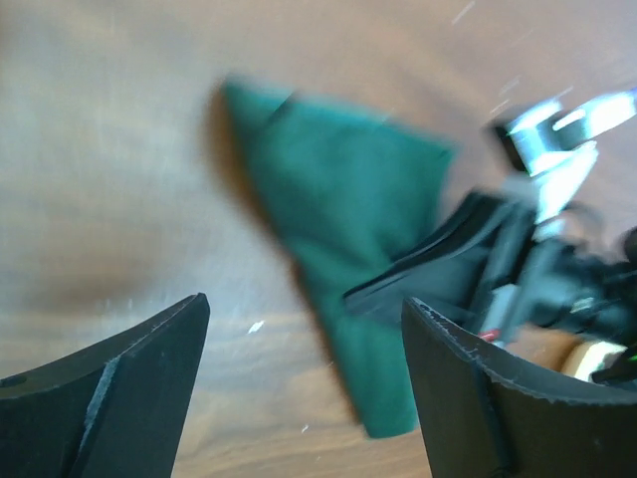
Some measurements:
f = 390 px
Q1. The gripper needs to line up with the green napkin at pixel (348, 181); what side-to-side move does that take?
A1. Looks like 2.4 cm to the right.

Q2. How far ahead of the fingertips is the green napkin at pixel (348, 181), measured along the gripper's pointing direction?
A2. Approximately 11.6 cm.

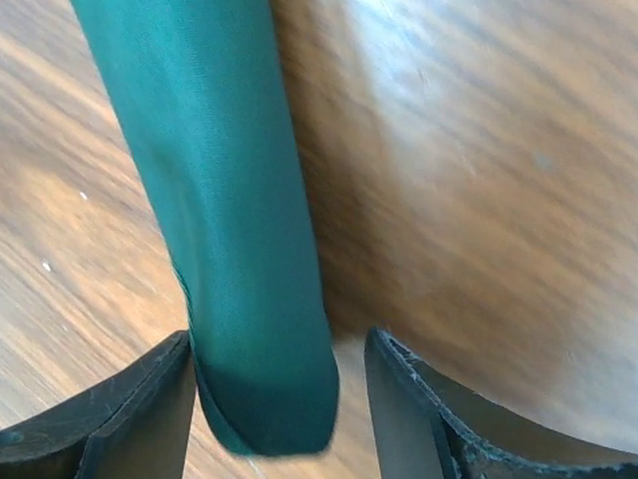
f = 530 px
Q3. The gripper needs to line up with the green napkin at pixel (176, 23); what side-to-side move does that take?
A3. Looks like 2.1 cm to the left.

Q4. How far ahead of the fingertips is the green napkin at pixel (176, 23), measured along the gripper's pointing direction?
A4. Approximately 2.7 cm.

